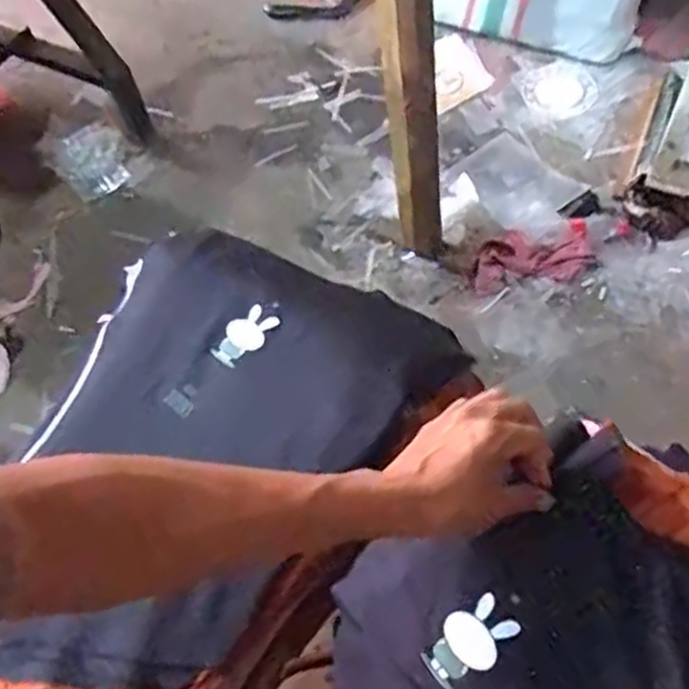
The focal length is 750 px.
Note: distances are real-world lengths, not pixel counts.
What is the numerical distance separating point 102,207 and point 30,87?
16.17 inches

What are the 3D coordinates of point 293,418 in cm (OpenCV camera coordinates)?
(-4.9, 7.2, 72.5)

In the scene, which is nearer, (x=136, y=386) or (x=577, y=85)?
(x=136, y=386)

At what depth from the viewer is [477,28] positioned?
2142 millimetres

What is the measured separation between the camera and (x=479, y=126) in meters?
2.072

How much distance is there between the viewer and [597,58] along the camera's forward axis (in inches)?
82.67

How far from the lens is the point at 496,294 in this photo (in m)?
1.757

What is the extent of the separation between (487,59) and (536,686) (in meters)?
1.976

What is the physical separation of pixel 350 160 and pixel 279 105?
0.313 metres

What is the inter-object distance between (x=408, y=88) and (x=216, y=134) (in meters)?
0.822

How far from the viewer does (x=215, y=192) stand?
206.2 centimetres

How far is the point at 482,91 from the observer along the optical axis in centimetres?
221.5

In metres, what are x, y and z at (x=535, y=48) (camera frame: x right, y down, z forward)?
(0.544, -0.847, 2.147)

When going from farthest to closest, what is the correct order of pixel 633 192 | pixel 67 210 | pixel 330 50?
pixel 330 50
pixel 67 210
pixel 633 192

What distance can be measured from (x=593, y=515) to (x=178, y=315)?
1.494ft

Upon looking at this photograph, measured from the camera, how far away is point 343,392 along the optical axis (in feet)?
2.357

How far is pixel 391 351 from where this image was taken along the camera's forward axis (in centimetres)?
73.8

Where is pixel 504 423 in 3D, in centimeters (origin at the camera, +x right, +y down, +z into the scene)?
(11.5, 5.7, 54.0)

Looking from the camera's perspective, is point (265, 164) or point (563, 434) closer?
point (563, 434)

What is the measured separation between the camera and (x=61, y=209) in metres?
2.015

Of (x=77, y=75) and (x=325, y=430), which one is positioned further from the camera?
(x=77, y=75)

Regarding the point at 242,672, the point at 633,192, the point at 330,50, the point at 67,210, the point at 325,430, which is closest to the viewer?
the point at 242,672

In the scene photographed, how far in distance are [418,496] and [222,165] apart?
1698 millimetres
